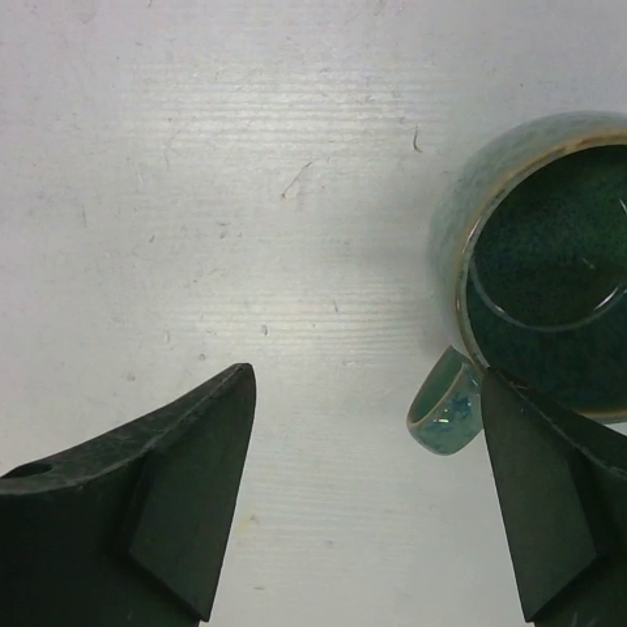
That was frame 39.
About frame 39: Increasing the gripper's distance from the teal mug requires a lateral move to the left.
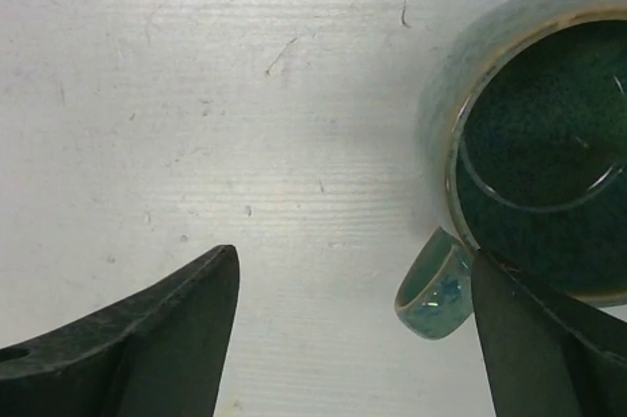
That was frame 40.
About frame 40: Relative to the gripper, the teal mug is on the right.
